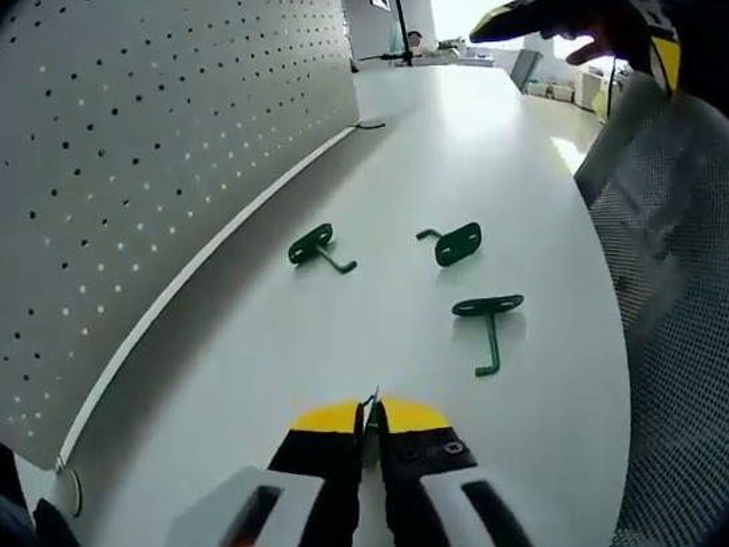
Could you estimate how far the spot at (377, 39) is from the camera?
Somewhere near 3613 mm.
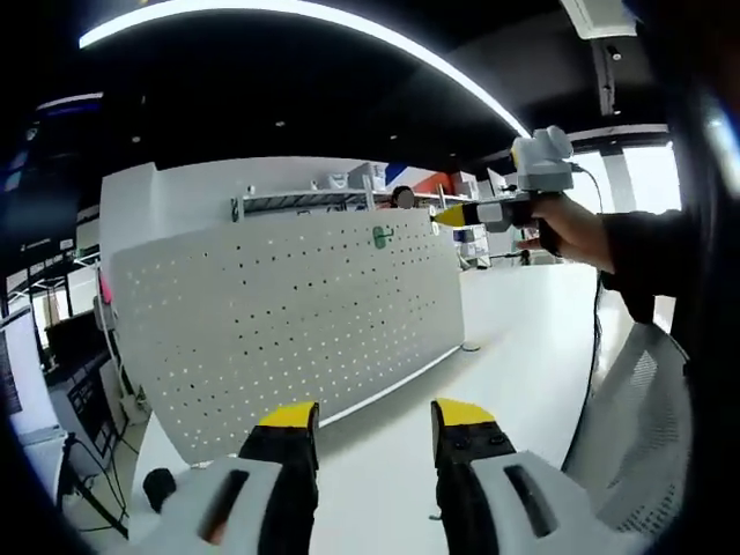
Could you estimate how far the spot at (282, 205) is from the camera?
Somewhere near 2576 mm.
